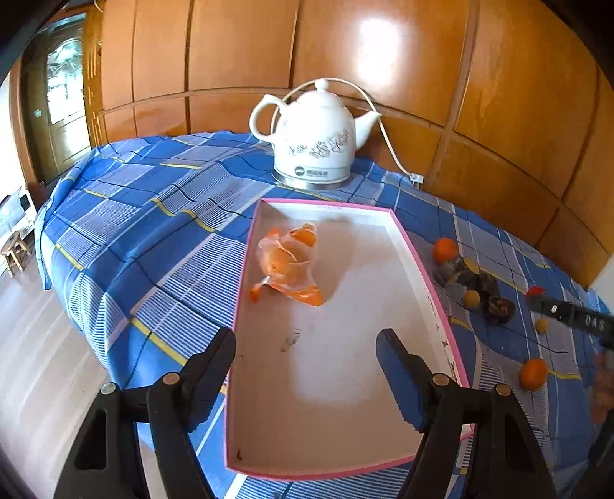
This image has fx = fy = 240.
In camera coordinates, pixel <418, 140> has a depth of 17.1 inches.
The distance from the camera to pixel <380, 418> is 6.0 inches.
As far as I can tell, pixel <228, 406> is 5.2 inches from the camera.
The picture puts pixel <340, 231> at a depth of 12.3 inches.
The camera sees pixel <485, 184> at a depth of 16.3 inches.
